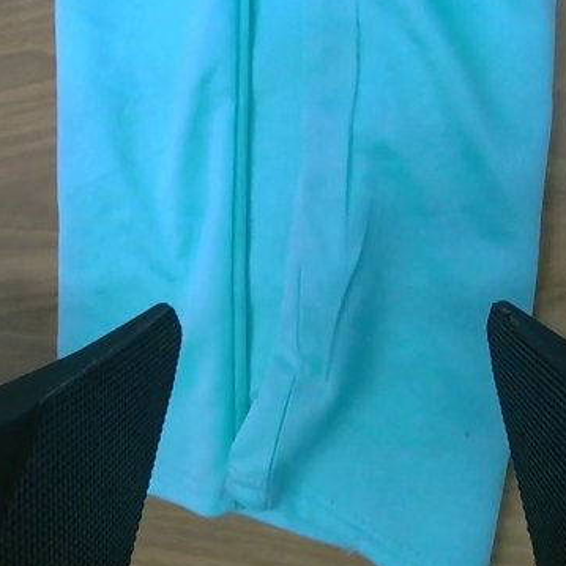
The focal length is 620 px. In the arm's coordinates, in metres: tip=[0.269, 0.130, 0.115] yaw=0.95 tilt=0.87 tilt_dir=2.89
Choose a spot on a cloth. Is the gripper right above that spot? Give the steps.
Cloth: pixel (306, 40)
Going straight down, the gripper lands at: (433, 271)
Gap right in the image ≈ -0.047 m
Gap up in the image ≈ 0.087 m
Image right, in the arm's axes = (cos(yaw), sin(yaw)) = (cos(0.95), sin(0.95)) = (0.582, 0.813)
Image up, in the arm's axes = (-sin(yaw), cos(yaw)) = (-0.813, 0.582)
Move = gap right · image right + gap up · image up = -0.047 · (0.582, 0.813) + 0.087 · (-0.813, 0.582) = (-0.098, 0.012) m
Target = tip + move = (0.269, 0.130) + (-0.098, 0.012) = (0.171, 0.142) m
Distance to move = √((-0.098)² + 0.012²) = 0.099 m
Lined up (within 0.02 m)? 0.099 ≥ 0.02, so no
